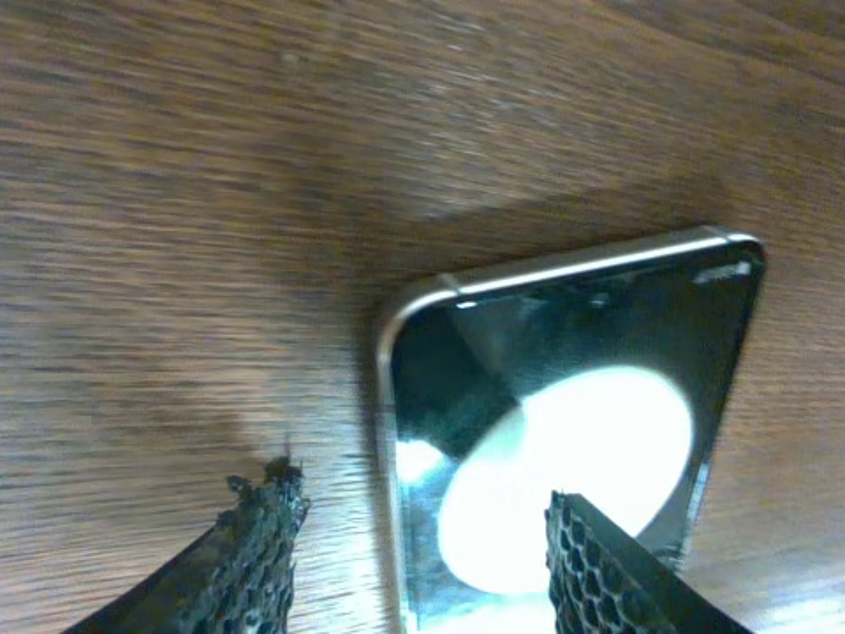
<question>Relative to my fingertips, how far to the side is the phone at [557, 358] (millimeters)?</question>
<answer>Something like 21 millimeters to the right.</answer>
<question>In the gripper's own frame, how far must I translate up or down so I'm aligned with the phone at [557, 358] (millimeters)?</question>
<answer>It's 26 millimeters up.</answer>
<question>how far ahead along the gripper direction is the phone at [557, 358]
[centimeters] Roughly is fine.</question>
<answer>1 centimeter.</answer>
